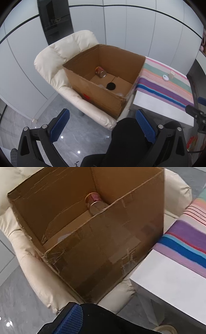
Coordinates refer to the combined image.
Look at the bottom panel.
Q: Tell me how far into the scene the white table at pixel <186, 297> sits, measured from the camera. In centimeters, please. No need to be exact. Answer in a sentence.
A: The white table at pixel <186, 297> is at a depth of 33 cm.
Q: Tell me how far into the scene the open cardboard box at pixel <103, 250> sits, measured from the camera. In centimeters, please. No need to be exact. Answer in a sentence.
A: The open cardboard box at pixel <103, 250> is at a depth of 33 cm.
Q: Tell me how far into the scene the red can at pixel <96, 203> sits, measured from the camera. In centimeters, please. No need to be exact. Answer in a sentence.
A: The red can at pixel <96, 203> is at a depth of 56 cm.
